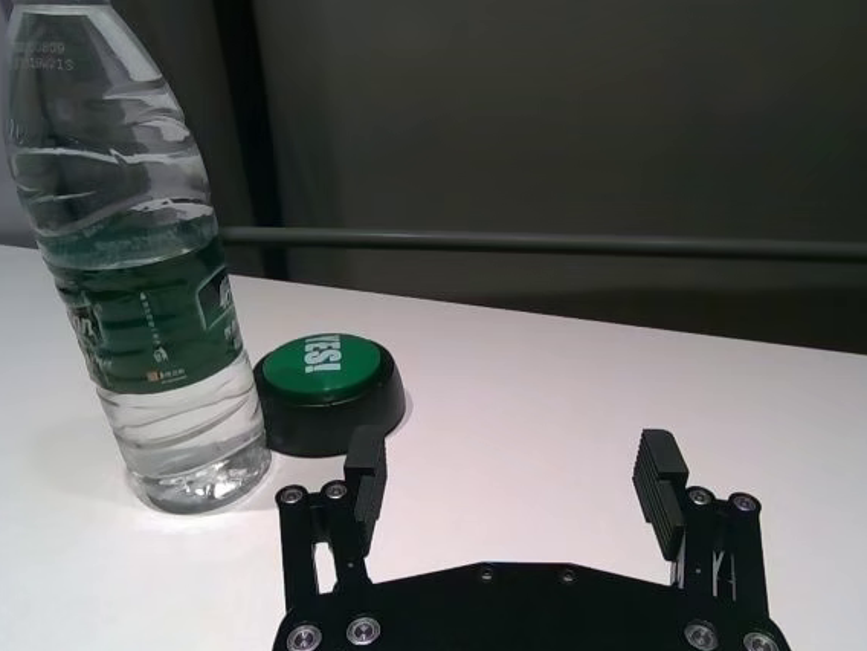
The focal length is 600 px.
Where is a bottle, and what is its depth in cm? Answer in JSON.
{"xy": [104, 156], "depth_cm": 20.0}
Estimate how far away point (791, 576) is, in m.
0.244
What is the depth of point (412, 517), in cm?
27.5
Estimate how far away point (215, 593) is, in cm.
23.9
